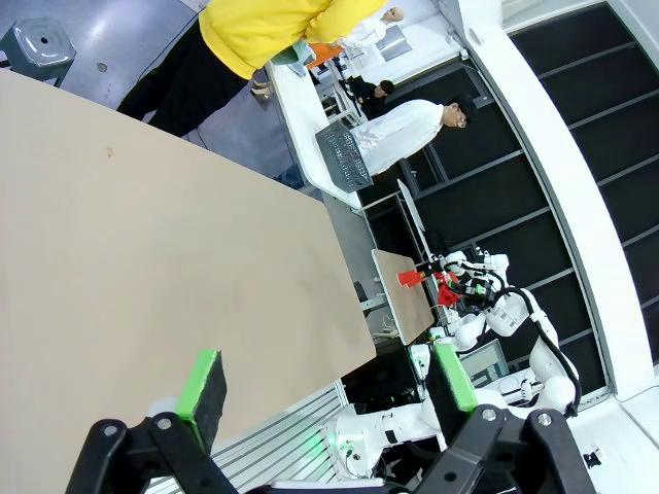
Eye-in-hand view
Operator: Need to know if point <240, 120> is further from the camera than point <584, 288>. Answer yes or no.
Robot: no
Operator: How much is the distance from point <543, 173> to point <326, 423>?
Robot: around 365 centimeters
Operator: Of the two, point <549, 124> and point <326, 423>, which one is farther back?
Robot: point <549, 124>
